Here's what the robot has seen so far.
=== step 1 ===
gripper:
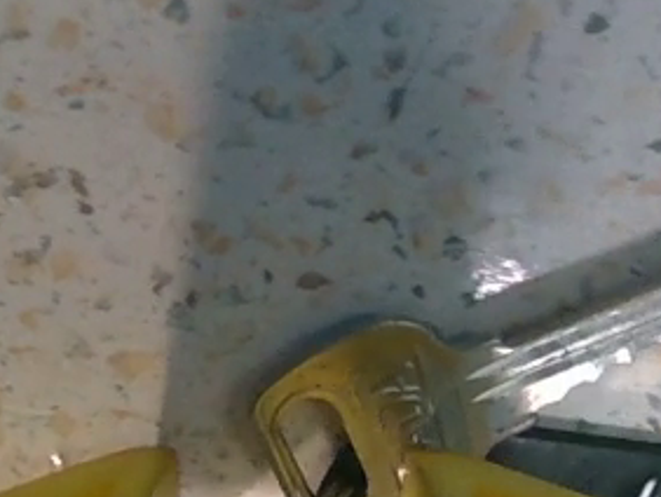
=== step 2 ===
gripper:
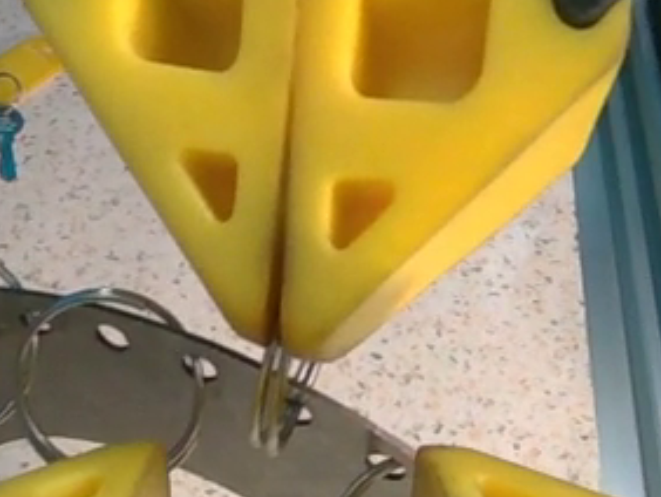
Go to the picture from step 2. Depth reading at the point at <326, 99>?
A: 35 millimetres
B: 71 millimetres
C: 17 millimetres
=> B
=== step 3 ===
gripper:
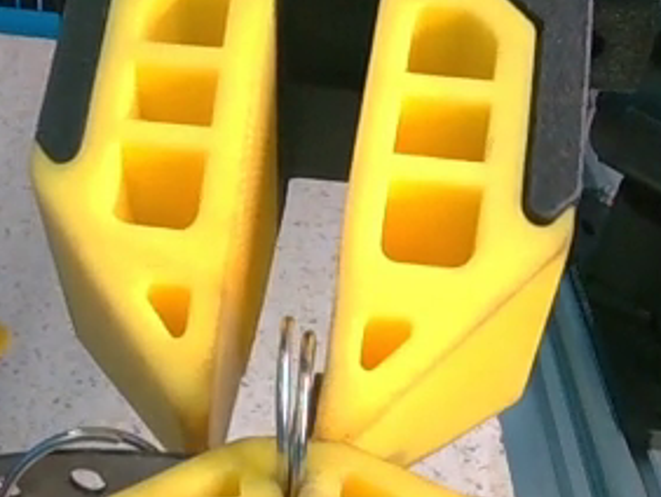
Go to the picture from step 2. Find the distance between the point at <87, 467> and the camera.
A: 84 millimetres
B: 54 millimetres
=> A
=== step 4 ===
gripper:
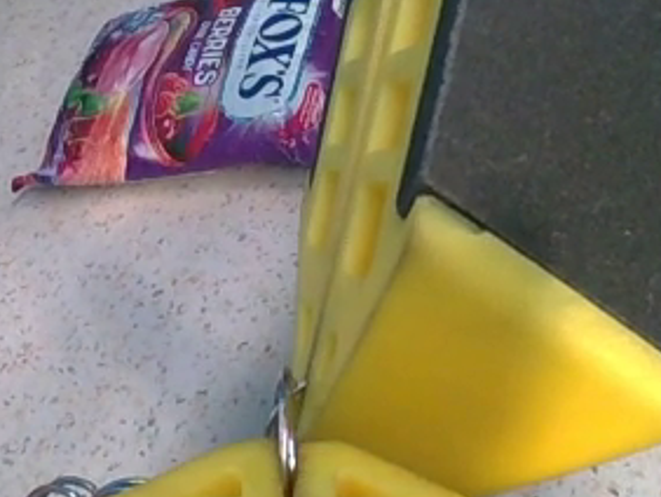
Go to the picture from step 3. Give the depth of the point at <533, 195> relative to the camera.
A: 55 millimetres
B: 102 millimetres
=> B
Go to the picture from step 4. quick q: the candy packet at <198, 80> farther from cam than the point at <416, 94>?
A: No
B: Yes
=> B
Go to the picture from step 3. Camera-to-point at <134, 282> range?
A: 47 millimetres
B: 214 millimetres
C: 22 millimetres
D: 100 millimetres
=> D
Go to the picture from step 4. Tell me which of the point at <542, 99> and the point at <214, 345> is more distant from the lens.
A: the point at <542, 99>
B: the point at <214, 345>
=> B
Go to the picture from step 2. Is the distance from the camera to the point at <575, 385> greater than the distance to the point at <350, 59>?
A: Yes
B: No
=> A
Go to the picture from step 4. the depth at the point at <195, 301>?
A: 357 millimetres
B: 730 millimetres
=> A
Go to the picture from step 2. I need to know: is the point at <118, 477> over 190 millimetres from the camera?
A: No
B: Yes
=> A
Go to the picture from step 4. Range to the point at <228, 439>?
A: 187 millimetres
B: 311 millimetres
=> B
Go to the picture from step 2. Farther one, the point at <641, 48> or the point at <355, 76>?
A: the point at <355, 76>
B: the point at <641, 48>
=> B
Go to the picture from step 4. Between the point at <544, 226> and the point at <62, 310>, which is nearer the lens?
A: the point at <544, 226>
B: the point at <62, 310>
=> A
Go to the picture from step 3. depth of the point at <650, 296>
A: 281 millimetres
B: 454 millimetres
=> B
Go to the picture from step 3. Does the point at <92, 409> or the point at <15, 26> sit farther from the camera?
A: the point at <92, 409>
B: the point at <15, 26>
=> B
